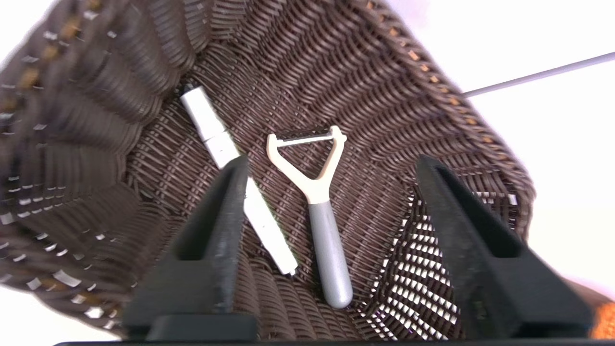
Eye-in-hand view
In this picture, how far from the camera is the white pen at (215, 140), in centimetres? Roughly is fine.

about 22 cm

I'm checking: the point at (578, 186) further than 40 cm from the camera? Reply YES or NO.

NO

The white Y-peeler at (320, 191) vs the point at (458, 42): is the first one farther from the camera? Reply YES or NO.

YES

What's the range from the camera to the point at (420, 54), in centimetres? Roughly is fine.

about 19 cm

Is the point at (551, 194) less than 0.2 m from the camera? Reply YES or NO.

NO

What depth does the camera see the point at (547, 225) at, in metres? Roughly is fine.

about 0.30 m

